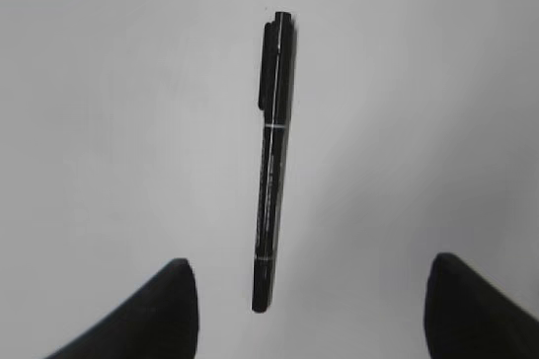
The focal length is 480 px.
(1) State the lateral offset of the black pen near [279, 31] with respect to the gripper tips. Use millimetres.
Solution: 12 to the left
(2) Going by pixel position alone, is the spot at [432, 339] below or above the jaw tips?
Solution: below
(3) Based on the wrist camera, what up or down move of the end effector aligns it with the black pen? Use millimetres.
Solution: 50 up
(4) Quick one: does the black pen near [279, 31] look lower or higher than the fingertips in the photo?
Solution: higher
